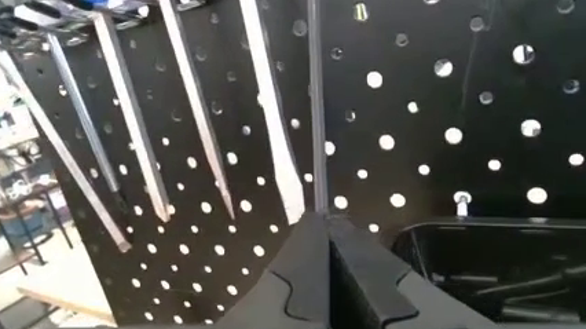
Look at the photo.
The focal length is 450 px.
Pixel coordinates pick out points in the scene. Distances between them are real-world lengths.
est. distance the point at (145,179) to the point at (244,75) - 3.8 in
the point at (145,179) depth - 10.0 in
the point at (29,182)–the point at (7,156) distance - 7.3 in
